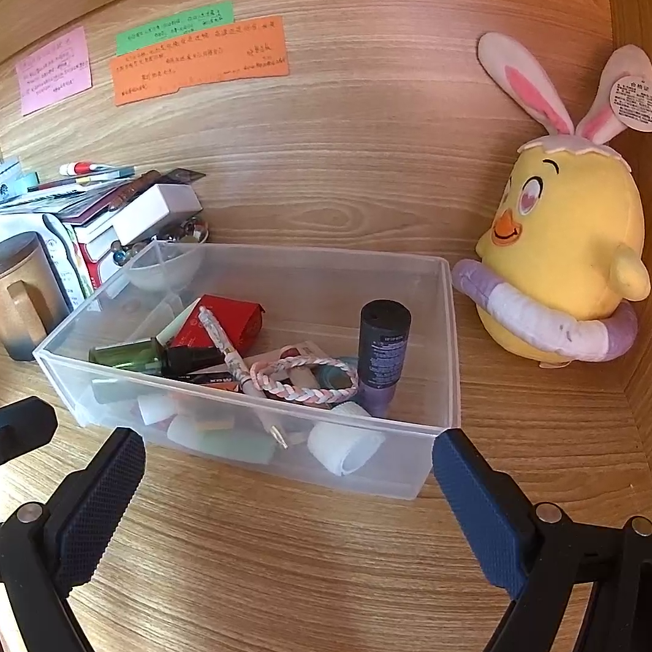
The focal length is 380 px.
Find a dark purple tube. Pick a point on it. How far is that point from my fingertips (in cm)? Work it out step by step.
Where the fingertips would meet: pixel (289, 436), depth: about 12.9 cm
Dark purple tube: pixel (383, 333), depth: about 18.2 cm
Ahead = object depth - fingertip depth = 18.2 - 12.9 = 5.3 cm
Right of the fingertips: about 4.7 cm
Down from the fingertips: about -3.6 cm
Total distance = sqrt(ahead^2 + right^2 + down^2) = sqrt(5.3^2 + 4.7^2 + (-3.6)^2) = 7.9 cm
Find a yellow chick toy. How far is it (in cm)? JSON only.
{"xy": [554, 280], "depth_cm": 19.6}
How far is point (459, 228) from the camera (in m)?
0.346
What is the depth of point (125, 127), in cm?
37.1
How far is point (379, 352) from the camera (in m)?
0.190
